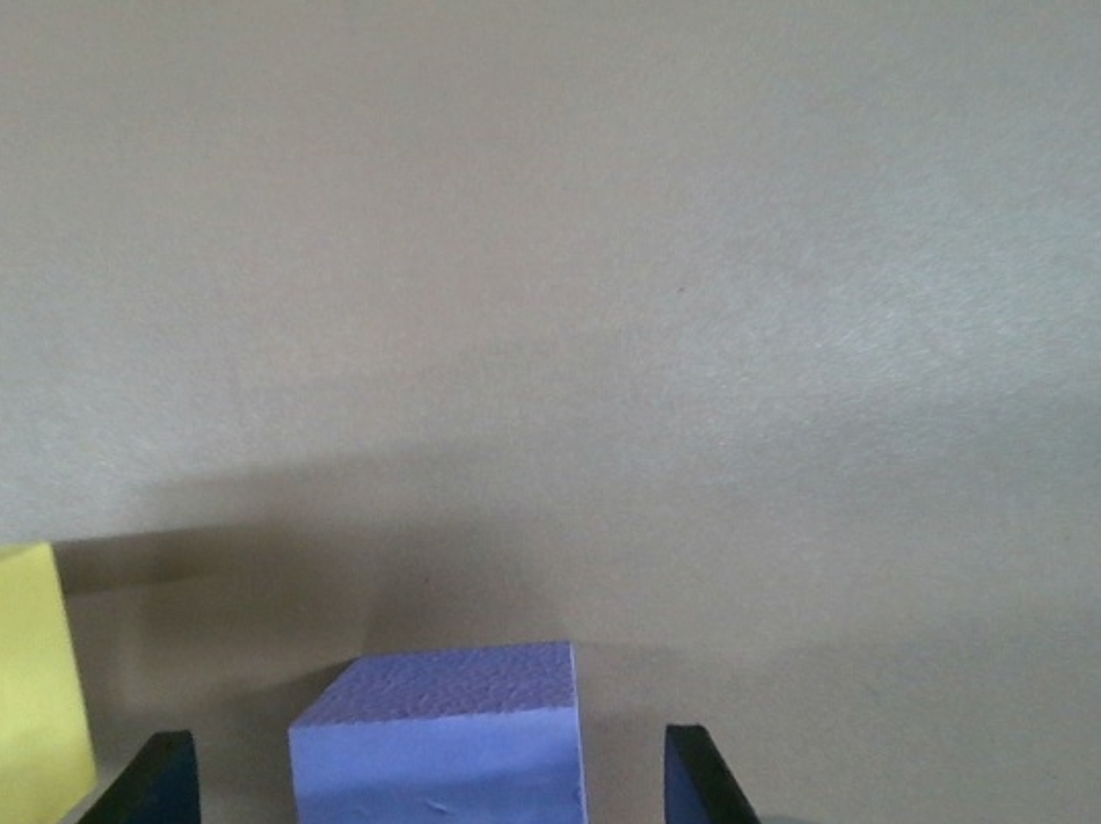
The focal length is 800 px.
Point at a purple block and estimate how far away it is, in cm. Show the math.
Pixel: (435, 759)
Edges: (299, 812), (583, 791)
Apparent size = √((583 − 299)² + (812 − 791)²) = 285 px
True size ≈ 5.4 cm
Depth = focal length × true size / apparent size = 800 × 5.4 / 285 = 15.2 cm
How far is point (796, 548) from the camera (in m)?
0.211
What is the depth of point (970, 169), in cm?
20.7
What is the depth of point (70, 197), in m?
0.229
